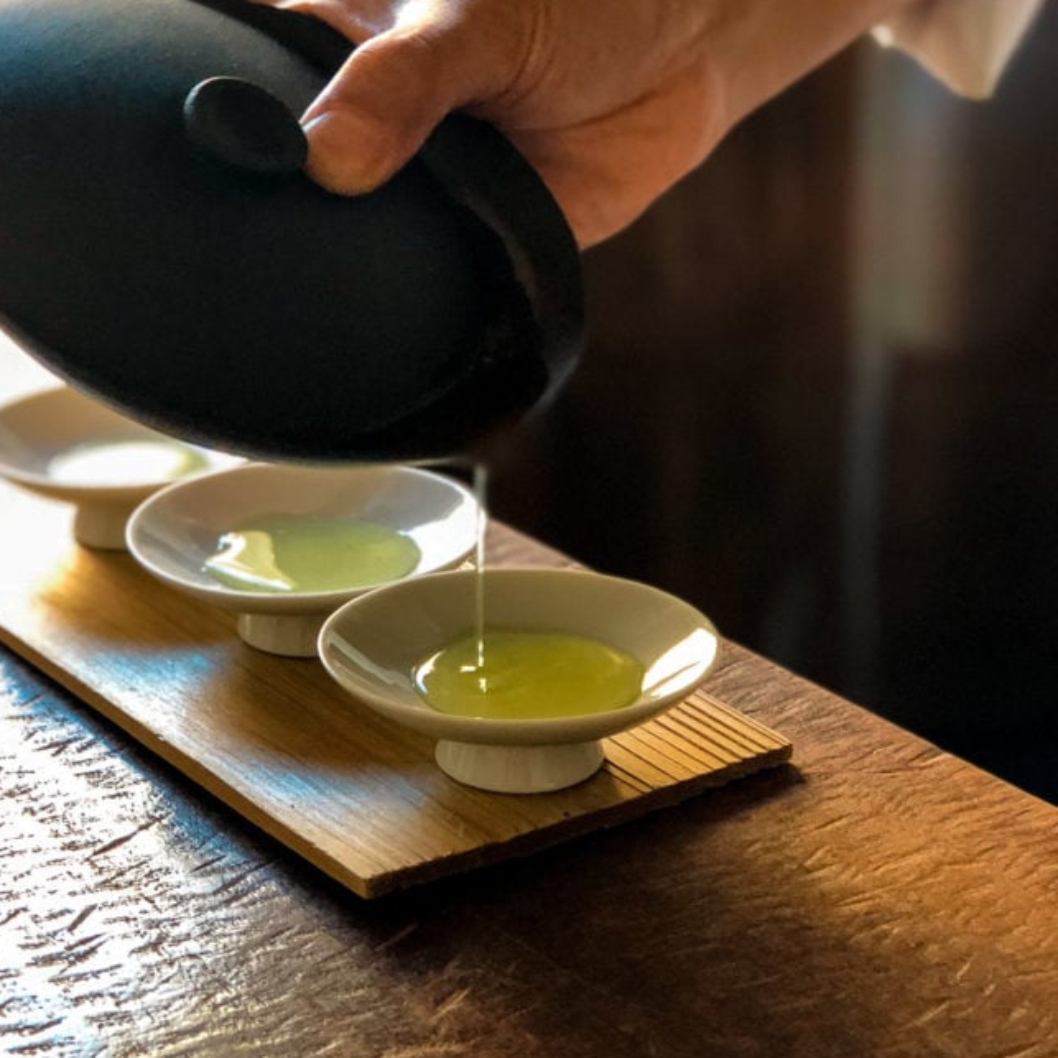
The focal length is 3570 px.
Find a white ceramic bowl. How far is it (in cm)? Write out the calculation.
Pixel: (520, 604)
Edges: (326, 665), (713, 662)
Span in the image = sqrt((713 - 326)^2 + (665 - 662)^2) = 387 px
Actual span: about 8.6 cm
Distance = focal length * actual span / span in the image = 3570 * 8.6 / 387 = 79.3 cm
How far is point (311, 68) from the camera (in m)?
0.78
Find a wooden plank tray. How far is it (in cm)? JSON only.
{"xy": [282, 703], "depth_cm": 81.8}
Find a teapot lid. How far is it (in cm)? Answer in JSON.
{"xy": [229, 229], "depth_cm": 74.0}
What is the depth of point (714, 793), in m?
0.78
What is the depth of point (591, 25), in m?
0.89
